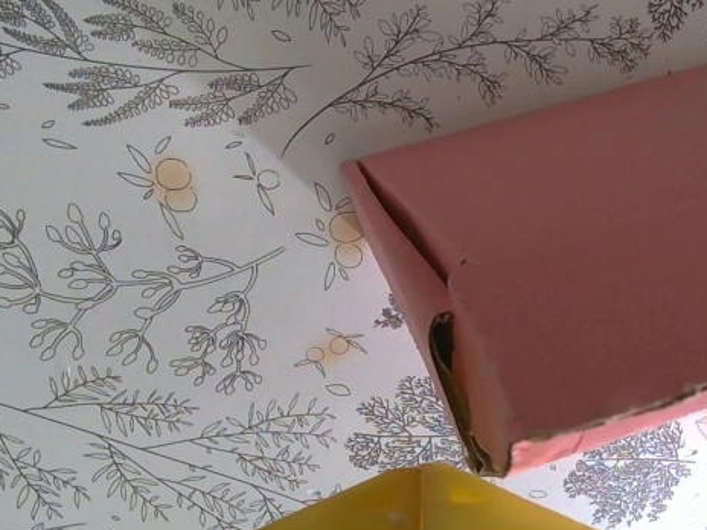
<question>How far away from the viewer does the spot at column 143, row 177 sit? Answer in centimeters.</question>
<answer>19.4 cm</answer>
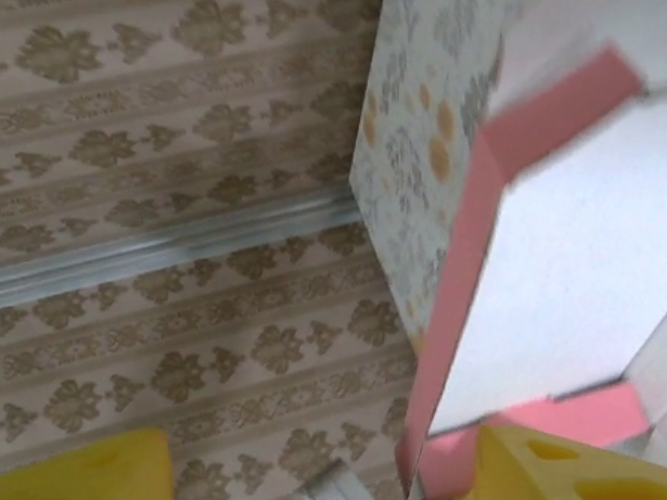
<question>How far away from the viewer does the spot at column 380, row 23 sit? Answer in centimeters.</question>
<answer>54.9 cm</answer>
